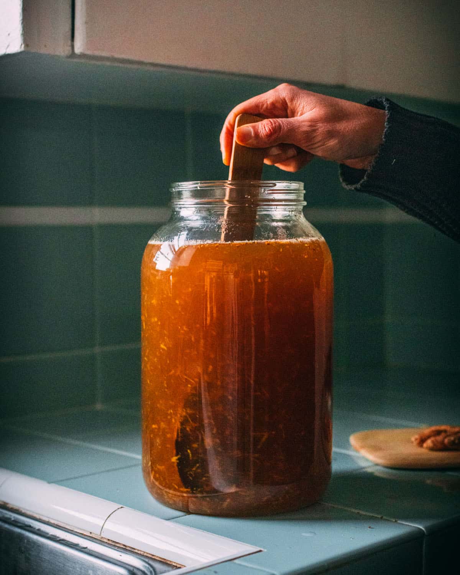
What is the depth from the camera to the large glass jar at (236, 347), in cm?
75.7
